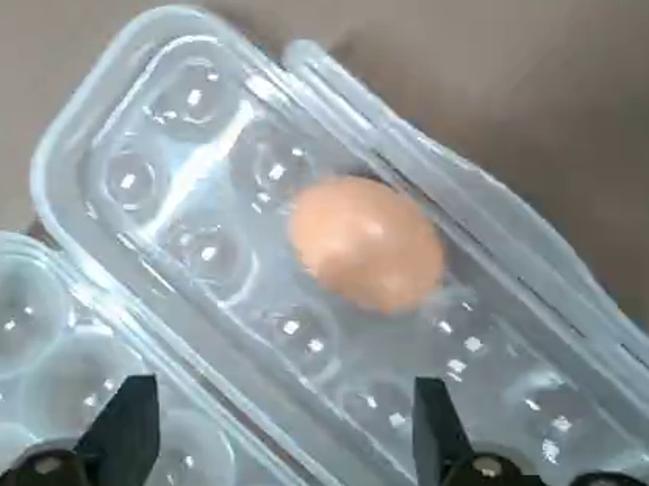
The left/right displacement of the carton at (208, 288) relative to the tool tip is 4.0 cm to the left.
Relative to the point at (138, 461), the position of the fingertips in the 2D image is higher.
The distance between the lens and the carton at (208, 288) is 25.3 cm.
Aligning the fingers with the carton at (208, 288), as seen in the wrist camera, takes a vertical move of 0.2 cm up.
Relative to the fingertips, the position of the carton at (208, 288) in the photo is higher.
